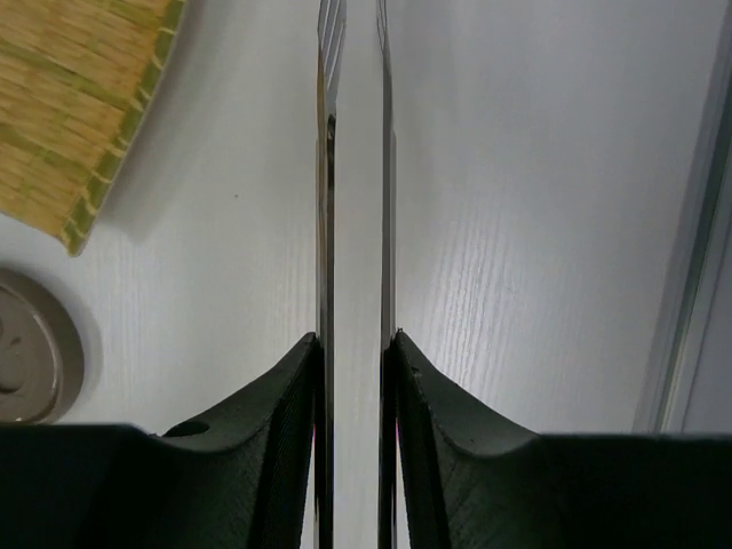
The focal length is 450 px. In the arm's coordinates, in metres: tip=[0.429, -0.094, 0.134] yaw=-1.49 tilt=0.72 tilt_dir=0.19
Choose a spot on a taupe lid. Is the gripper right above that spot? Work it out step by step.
Taupe lid: pixel (41, 355)
Where the gripper would land: (376, 283)
Gap right in the picture ≈ -0.216 m
Gap up in the picture ≈ -0.051 m
Picture right, in the arm's axes = (cos(yaw), sin(yaw)) = (cos(-1.49), sin(-1.49)) = (0.081, -0.997)
Picture up, in the arm's axes = (-sin(yaw), cos(yaw)) = (0.997, 0.081)
Move = gap right · picture right + gap up · picture up = -0.216 · (0.081, -0.997) + (-0.051) · (0.997, 0.081) = (-0.068, 0.211) m
New position = tip + move = (0.429, -0.094) + (-0.068, 0.211) = (0.361, 0.117) m
Distance to move = √((-0.068)² + 0.211²) = 0.222 m
Lined up (within 0.02 m)? 0.222 ≥ 0.02, so no
